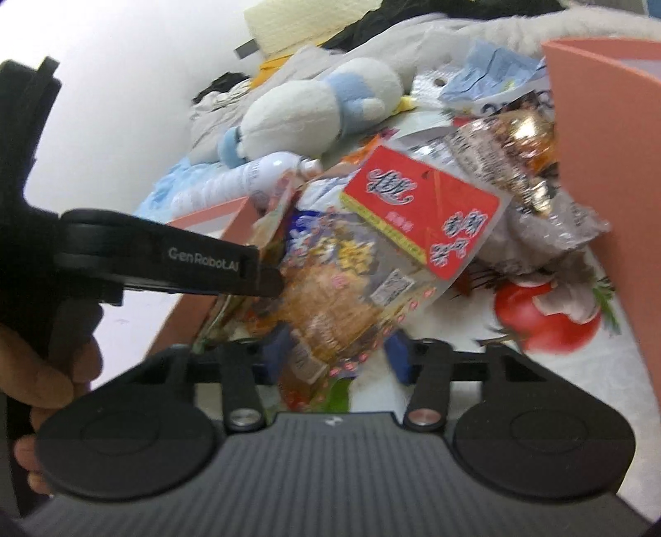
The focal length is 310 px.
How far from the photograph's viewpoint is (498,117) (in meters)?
0.224

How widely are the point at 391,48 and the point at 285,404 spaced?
0.517m

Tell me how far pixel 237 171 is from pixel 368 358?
26.9 centimetres

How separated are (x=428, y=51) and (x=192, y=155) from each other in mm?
673

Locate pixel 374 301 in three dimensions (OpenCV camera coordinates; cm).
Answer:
(2.1, 2.4, 16.4)

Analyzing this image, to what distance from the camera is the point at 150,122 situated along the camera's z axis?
129.5 cm

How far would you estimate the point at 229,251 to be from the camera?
0.129 meters

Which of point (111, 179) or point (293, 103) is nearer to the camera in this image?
point (293, 103)

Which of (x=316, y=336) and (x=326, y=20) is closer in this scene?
(x=316, y=336)

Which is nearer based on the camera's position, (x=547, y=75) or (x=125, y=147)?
(x=547, y=75)

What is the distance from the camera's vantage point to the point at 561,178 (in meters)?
0.163

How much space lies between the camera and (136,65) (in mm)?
1172

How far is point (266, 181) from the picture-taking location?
31.5 centimetres

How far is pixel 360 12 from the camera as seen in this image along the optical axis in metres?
1.278

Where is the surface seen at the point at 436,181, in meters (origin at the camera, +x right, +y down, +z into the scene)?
(0.054, -0.040, 0.154)

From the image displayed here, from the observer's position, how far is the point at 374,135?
1.270ft

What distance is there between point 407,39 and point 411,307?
1.595 ft
